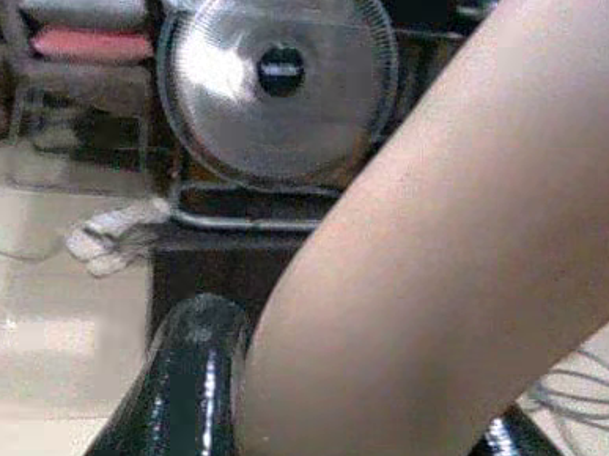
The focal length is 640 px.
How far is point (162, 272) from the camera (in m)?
1.139
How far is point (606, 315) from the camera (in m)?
0.066
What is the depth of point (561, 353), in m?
0.062
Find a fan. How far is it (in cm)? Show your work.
Pixel: (279, 62)
Edge pixels: (159, 85), (395, 85)
Apparent size = 395 - 159 = 236 px
Real size: about 42.7 cm
Distance = focal length * real size / apparent size = 640 * 42.7 / 236 = 115.8 cm
